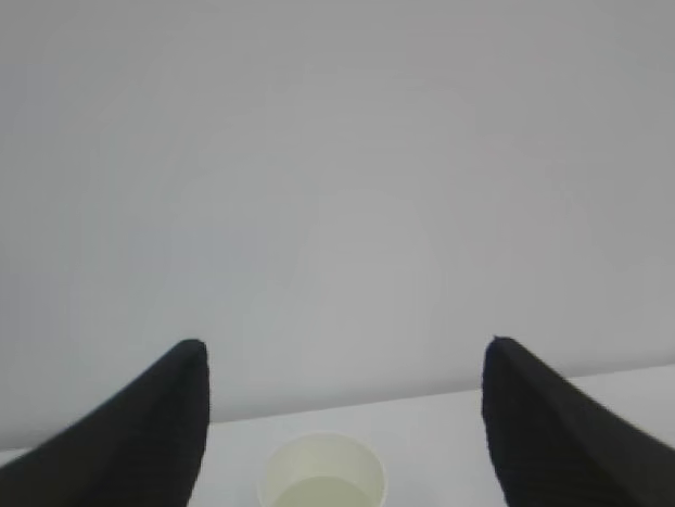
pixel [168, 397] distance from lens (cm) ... 9
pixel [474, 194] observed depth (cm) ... 53
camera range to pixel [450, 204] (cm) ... 53
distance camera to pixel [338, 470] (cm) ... 39
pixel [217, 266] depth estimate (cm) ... 51
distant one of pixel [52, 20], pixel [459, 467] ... pixel [459, 467]
